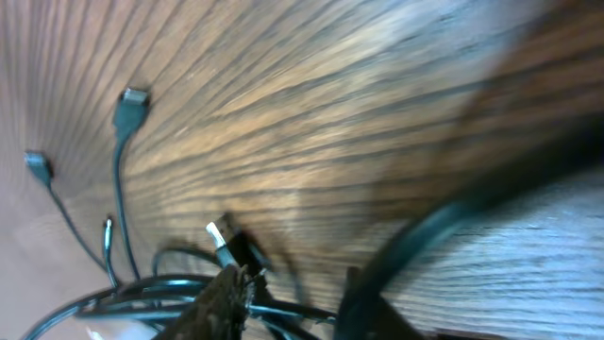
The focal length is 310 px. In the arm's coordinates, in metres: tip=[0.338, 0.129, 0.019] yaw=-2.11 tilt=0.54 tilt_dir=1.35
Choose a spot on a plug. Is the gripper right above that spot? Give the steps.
Plug: at (36, 161)
Where the gripper would land: (337, 225)
Gap right in the picture ≈ -0.288 m
Gap up in the picture ≈ -0.065 m (measured parallel to the ground, though from here the point appears above the landing spot)
Picture right, in the arm's axes = (cos(yaw), sin(yaw)) = (cos(-2.11), sin(-2.11)) = (-0.513, -0.858)
Picture up, in the arm's axes = (-sin(yaw), cos(yaw)) = (0.858, -0.513)
Move = gap right × picture right + gap up × picture up = -0.288 × (-0.513, -0.858) + (-0.065) × (0.858, -0.513) = (0.092, 0.280) m
Target = tip + move = (0.338, 0.129) + (0.092, 0.280) = (0.430, 0.409) m
Distance to move = √(0.092² + 0.280²) = 0.295 m
Lined up (within 0.02 m)? 0.295 ≥ 0.02, so no
